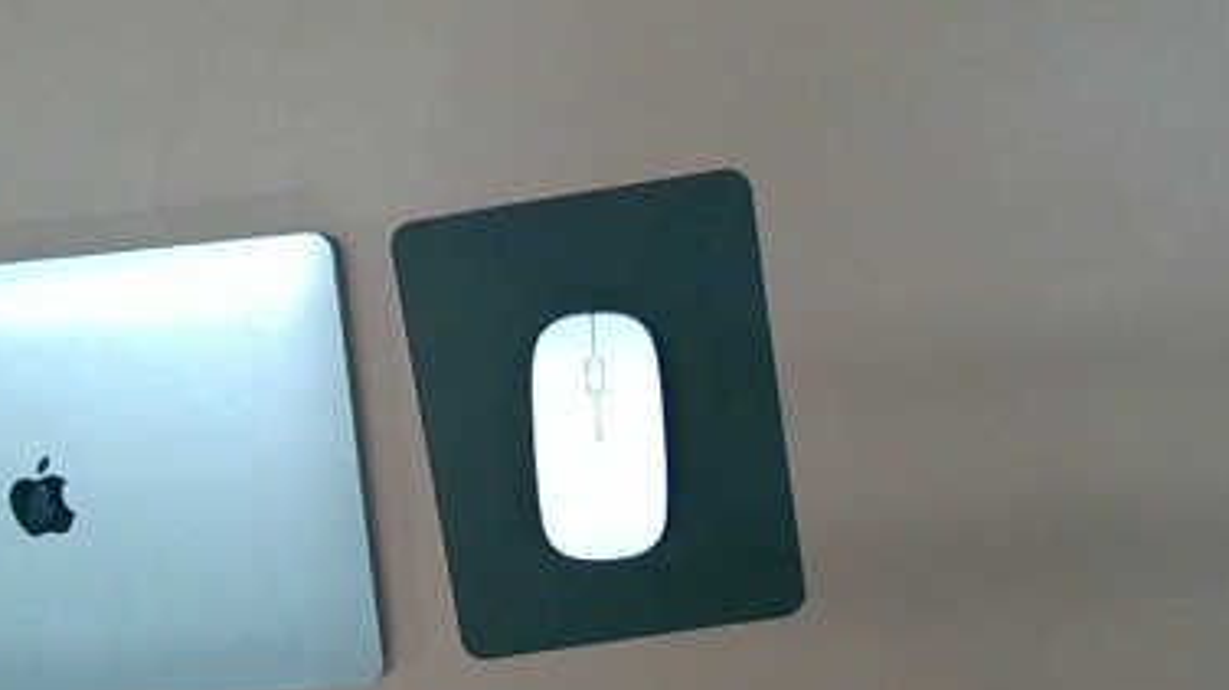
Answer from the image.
Which is narrower in reality: the mouse located at (599,456) or the silver laptop located at (34,482)?
(a) the silver laptop
(b) the mouse
=> (b) the mouse
Which 3D move takes the mouse located at (599,456) to the silver laptop located at (34,482), stated as camera left/right, up/down and forward/back distances?
(a) left by 0.264 m, down by 0.012 m and forward by 0.021 m
(b) right by 0.264 m, down by 0.012 m and forward by 0.021 m
=> (a) left by 0.264 m, down by 0.012 m and forward by 0.021 m
